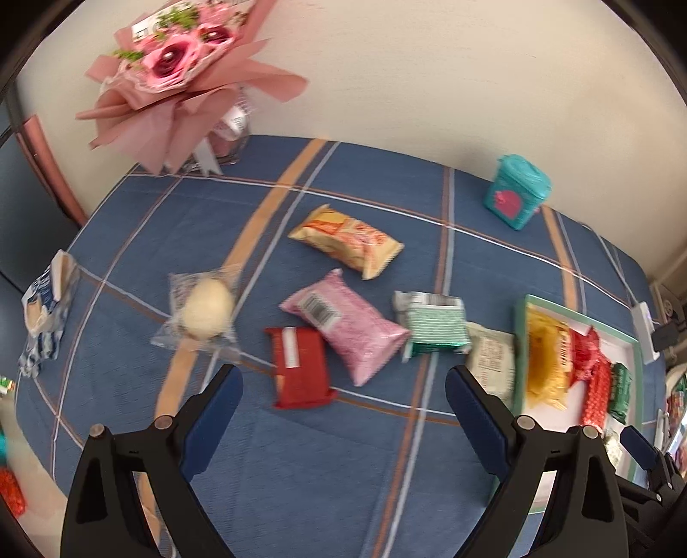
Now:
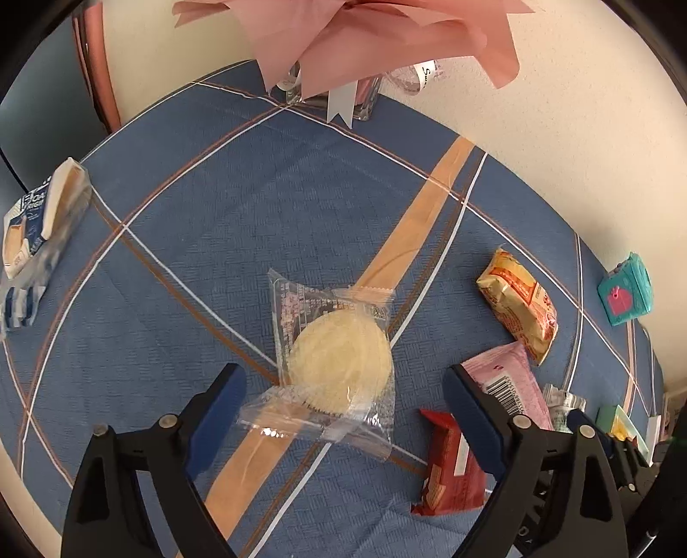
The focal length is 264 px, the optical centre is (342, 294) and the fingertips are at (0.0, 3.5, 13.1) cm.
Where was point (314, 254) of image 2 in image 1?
[197, 260]
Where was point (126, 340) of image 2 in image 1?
[112, 337]
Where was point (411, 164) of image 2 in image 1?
[263, 180]
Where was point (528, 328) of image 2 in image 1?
[347, 252]
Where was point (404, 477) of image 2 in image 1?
[264, 381]
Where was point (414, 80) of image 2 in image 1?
[233, 128]
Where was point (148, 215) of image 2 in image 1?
[114, 271]
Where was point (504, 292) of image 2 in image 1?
[313, 235]
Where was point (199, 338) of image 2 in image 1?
[146, 322]
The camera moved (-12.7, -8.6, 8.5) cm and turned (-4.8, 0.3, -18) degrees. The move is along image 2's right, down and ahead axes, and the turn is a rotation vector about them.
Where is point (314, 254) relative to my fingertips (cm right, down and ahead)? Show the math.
Match in image 1: (197, 260)
Lens distortion: too large to triangulate
Estimated depth: about 18.5 cm
Right of the camera = (x - centre x) * depth / focal length = (314 - 342) * 18.5 / 264 = -2.0 cm
Down from the camera = (y - centre y) * depth / focal length = (254 - 294) * 18.5 / 264 = -2.8 cm
Offset = (right, down, depth) - fingertips = (-2.0, -2.8, 18.5) - (0.0, 3.5, 13.1) = (-2.0, -6.3, 5.4) cm
Is that point where the fingertips would close? no
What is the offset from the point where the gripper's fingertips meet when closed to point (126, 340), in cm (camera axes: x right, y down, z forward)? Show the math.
Match in image 1: (112, 337)
Lens distortion: too large to triangulate
Estimated depth: about 13.6 cm
Right of the camera: about -15.0 cm
Down from the camera: about 3.2 cm
Offset = (right, down, depth) - fingertips = (-15.0, 3.2, 13.6) - (0.0, 3.5, 13.1) = (-15.0, -0.3, 0.5) cm
Is that point where the fingertips would close? no
